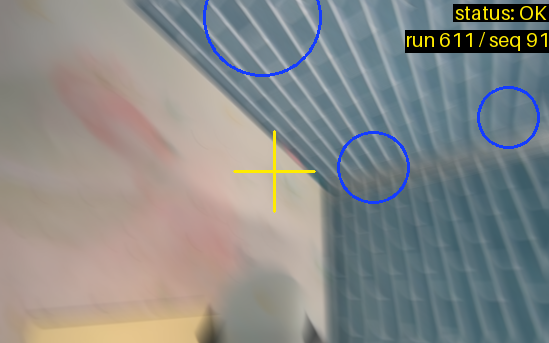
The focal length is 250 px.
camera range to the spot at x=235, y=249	46 cm
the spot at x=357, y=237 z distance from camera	81 cm
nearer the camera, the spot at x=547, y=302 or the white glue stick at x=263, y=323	the white glue stick at x=263, y=323
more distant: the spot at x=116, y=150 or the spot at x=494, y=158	the spot at x=494, y=158
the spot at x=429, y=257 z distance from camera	68 cm
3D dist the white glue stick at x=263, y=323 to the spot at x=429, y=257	76 cm
